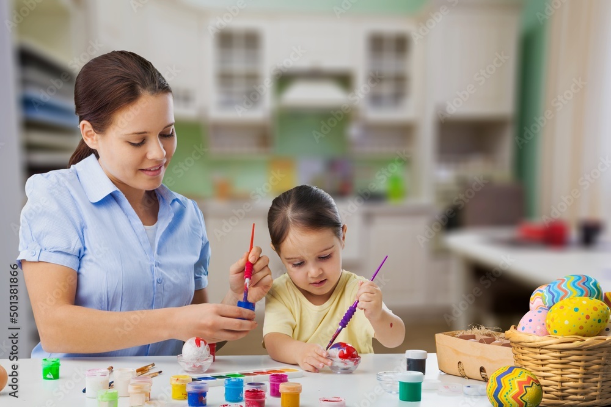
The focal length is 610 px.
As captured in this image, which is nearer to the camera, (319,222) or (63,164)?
(319,222)

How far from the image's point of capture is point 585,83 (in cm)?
437

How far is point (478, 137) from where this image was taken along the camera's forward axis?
5.46 m

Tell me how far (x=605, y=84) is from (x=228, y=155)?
2.91 m

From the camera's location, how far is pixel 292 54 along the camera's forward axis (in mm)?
4980

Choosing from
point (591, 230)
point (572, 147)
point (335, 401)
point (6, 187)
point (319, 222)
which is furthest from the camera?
point (572, 147)

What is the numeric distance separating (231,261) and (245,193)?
0.71m

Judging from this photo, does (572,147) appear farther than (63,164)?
Yes

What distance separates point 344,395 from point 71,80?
9.66 feet

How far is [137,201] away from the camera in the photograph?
136cm

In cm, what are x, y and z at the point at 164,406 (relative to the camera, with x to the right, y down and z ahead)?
(-21, 30, 92)

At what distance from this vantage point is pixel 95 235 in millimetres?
1224

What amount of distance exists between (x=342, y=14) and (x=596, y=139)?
218 centimetres

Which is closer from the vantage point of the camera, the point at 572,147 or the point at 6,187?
the point at 6,187

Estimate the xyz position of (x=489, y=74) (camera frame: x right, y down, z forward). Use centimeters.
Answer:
(149, -105, 500)

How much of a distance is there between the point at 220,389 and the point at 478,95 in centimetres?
447

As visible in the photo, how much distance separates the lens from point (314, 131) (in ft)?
17.6

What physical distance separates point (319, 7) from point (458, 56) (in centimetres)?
128

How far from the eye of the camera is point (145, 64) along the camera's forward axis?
1.27m

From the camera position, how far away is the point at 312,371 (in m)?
1.11

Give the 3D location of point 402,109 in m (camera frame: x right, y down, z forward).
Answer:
(0.81, -0.78, 5.14)

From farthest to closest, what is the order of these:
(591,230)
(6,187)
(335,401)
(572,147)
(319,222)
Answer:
1. (572,147)
2. (591,230)
3. (6,187)
4. (319,222)
5. (335,401)

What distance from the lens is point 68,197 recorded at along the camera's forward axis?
1.24m
